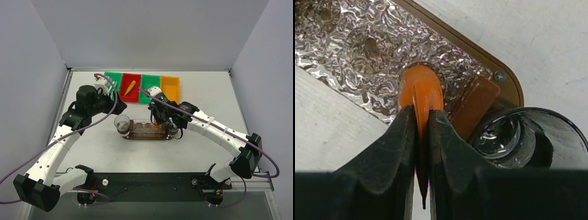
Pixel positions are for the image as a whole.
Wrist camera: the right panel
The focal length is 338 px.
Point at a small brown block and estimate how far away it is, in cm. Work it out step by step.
Location: (475, 105)
Edge pixels: (461, 98), (484, 114)
Apparent size = sqrt((484 - 461)^2 + (114 - 98)^2) = 28 px
Real size: about 1.9 cm
Depth = focal length * real size / apparent size = 338 * 1.9 / 28 = 22.9 cm
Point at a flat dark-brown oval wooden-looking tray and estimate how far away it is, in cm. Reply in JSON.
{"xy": [509, 94], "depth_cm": 31.2}
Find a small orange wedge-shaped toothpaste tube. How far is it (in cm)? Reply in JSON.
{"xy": [420, 87], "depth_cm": 16.0}
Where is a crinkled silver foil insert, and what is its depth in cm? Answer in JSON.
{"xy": [340, 32], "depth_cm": 23.4}
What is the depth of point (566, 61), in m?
0.34
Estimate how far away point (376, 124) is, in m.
0.34
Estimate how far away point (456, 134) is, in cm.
11.0
